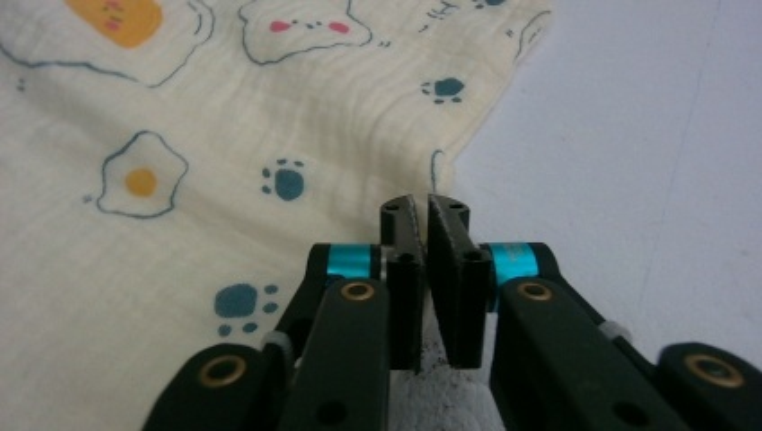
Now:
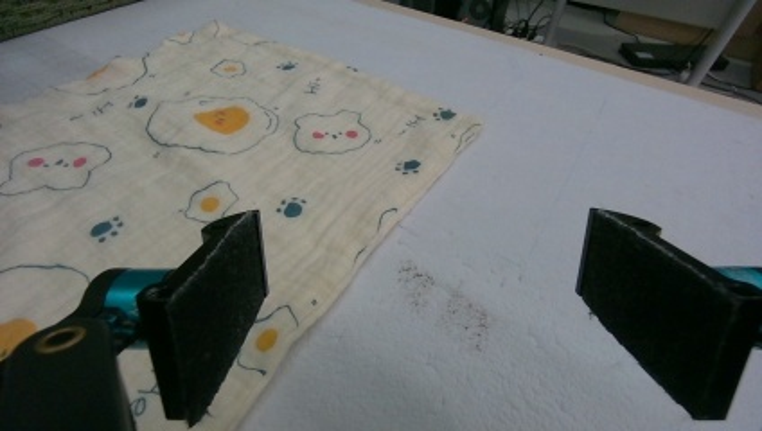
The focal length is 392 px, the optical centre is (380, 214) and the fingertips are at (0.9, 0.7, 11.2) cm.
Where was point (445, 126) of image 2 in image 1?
[495, 17]
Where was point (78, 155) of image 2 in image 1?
out of view
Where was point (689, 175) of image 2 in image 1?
out of view
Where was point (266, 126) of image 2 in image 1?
[195, 29]
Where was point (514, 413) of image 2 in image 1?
out of view
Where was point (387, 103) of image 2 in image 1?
out of view
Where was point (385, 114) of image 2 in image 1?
[391, 0]
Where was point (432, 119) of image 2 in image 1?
[470, 6]
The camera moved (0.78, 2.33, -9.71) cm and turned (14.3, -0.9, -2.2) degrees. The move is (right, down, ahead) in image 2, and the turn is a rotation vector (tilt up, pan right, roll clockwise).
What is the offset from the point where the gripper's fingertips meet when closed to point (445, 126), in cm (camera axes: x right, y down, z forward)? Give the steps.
In image 1: (495, 17)
Lens distortion: small
Without the rotation = (495, 17) rotated by (-14.3, 0.9, 2.2) degrees = (497, 131)
Disparity in x = 497 - 445 = 52 px
Pixels from centre = 497 - 380 = 117 px
Depth = (focal length × move right - pixels from centre × move ahead) / disparity = (392 × 0.78 - 117 × (-9.71)) / 52 = (305.76 - (-1136.07)) / 52 = 1441.83 / 52 = 27.7 cm
Right of the camera = (x - centre x) × depth / focal length = (445 - 380) × 27.7 / 392 = 4.6 cm
Down from the camera = (y - centre y) × depth / focal length = (126 - 214) × 27.7 / 392 = -6.2 cm
From the fingertips = (right, down, depth) - fingertips = (4.6, -6.2, 27.7) - (0.9, 0.7, 11.2) = (3.7, -6.9, 16.5) cm
Between the fingers? no
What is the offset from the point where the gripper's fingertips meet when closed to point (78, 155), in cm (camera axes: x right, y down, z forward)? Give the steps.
In image 1: out of view, so can't triangulate
Estimated depth ≈ 24.2 cm
Right of the camera ≈ -18.9 cm
Down from the camera ≈ -3.7 cm
From the fingertips = (right, down, depth) - fingertips = (-18.9, -3.7, 24.2) - (0.9, 0.7, 11.2) = (-19.8, -4.4, 13.0) cm
Between the fingers? no
